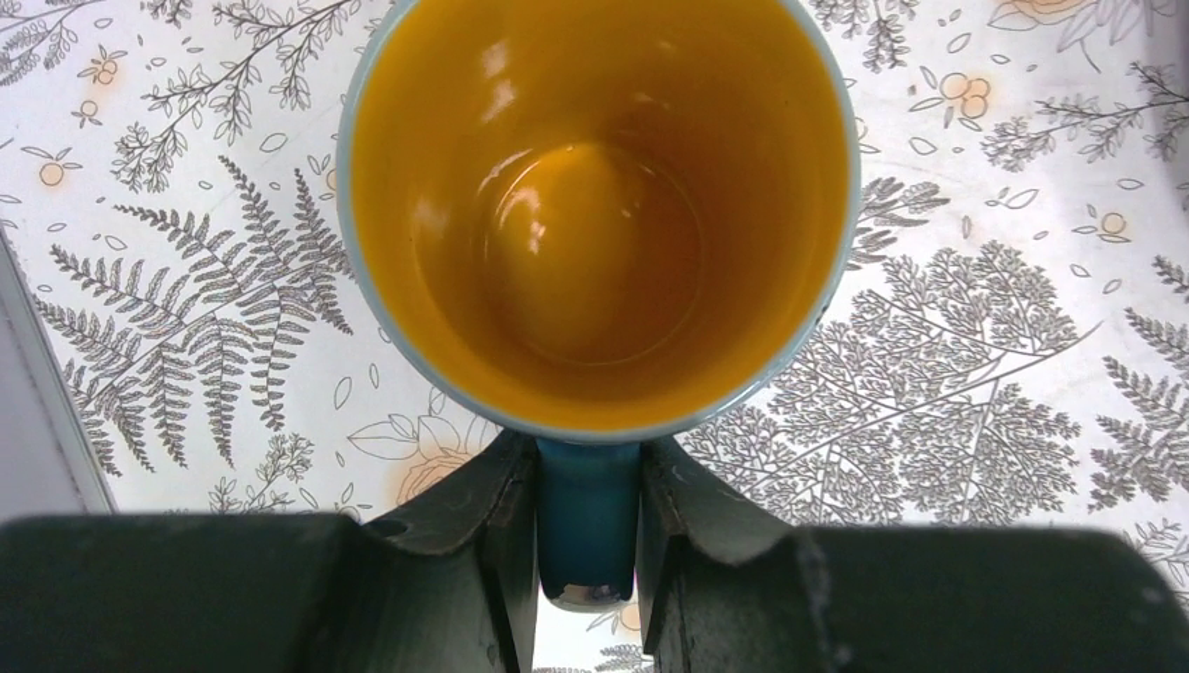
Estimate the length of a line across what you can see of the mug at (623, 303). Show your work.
Physical size ≈ 7.1 cm
Edge pixels: (369, 303), (826, 303)
Size in the image = 826 - 369 = 457 px
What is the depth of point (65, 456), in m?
0.222
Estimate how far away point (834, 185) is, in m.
0.096
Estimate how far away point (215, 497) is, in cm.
22.1
